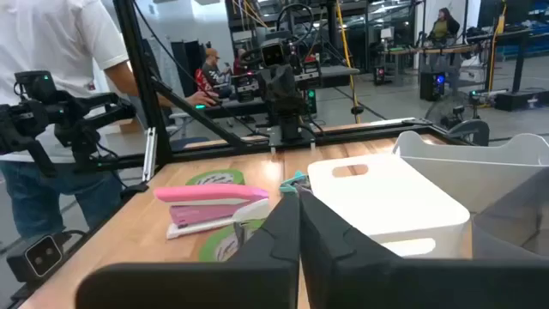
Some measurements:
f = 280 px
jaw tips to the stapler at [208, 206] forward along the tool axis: 27.6 cm
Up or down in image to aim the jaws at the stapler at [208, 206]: down
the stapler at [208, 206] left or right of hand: left
